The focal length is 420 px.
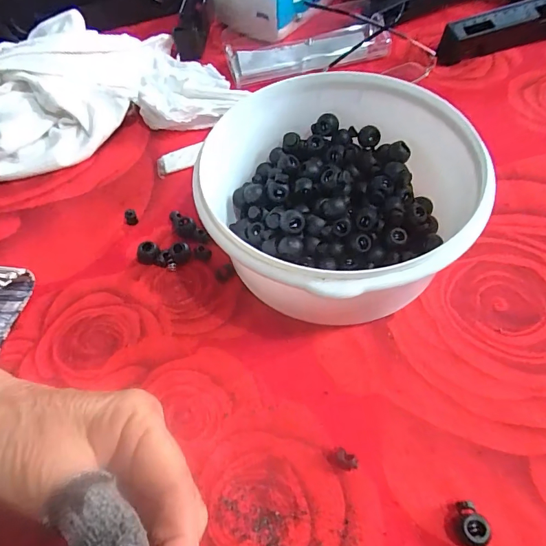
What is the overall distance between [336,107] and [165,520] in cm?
26.1

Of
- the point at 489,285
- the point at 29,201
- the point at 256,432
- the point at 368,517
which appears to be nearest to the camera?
the point at 368,517

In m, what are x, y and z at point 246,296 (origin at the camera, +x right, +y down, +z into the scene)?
(-0.018, 0.016, 0.281)

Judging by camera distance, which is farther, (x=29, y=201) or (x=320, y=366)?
(x=29, y=201)

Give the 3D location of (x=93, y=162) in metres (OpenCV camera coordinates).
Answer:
(-0.152, -0.093, 0.352)

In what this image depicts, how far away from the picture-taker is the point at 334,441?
22.8cm

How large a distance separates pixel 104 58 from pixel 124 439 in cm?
33.5

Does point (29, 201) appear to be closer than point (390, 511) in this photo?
No

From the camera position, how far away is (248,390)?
0.809ft

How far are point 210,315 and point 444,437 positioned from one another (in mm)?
156

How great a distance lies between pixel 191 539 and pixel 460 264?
22.4 cm

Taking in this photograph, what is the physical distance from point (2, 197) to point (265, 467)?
0.967 feet

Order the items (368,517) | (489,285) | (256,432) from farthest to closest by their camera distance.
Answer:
(489,285)
(256,432)
(368,517)

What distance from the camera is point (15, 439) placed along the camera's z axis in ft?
0.551

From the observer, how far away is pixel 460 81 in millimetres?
375

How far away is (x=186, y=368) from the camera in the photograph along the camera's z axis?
25.4cm

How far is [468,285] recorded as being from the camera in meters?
0.268

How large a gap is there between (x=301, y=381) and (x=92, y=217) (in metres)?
0.204

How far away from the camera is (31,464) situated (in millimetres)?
162

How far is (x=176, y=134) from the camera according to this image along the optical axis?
371 mm

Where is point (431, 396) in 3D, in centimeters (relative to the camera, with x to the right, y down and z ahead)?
(9.0, 7.0, 23.6)

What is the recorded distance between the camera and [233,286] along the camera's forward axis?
28.5cm

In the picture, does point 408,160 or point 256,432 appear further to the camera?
point 408,160
